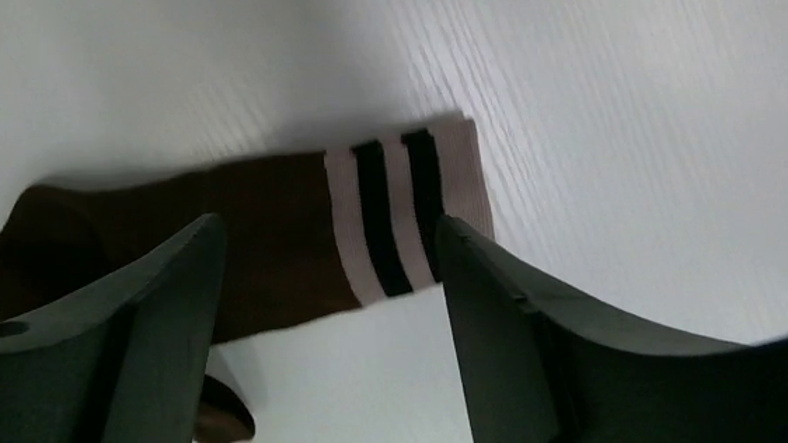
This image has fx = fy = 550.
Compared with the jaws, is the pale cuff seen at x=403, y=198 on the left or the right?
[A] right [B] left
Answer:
A
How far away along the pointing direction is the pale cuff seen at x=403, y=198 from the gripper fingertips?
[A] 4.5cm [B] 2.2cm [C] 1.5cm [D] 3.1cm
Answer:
A
